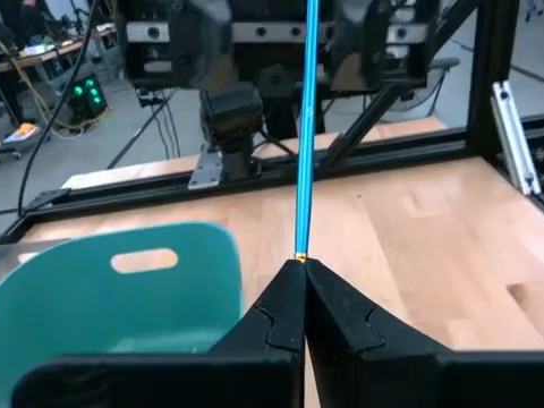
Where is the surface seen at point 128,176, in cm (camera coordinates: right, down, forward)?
(-27.4, -5.3, 69.4)

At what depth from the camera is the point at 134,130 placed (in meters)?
3.805

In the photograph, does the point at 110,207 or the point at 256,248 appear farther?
the point at 110,207

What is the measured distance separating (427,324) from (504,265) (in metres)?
0.110

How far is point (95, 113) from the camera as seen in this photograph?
4532 mm

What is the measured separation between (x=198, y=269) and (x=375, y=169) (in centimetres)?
33.7

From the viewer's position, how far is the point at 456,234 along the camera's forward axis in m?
0.408

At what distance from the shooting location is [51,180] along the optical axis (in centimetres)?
306.4

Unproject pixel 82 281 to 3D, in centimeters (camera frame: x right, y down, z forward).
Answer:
(-16.7, 6.8, 31.7)

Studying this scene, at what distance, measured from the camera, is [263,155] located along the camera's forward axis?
62.6cm

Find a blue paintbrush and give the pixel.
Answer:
(306, 125)

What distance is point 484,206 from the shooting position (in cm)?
44.0

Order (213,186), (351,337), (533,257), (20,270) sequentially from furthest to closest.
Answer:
(213,186), (533,257), (20,270), (351,337)

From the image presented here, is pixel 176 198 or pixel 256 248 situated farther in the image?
pixel 176 198

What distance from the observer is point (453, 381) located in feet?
0.115

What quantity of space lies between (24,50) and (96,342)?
4940 mm

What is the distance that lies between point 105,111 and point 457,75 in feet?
13.216

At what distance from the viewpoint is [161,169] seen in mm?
697
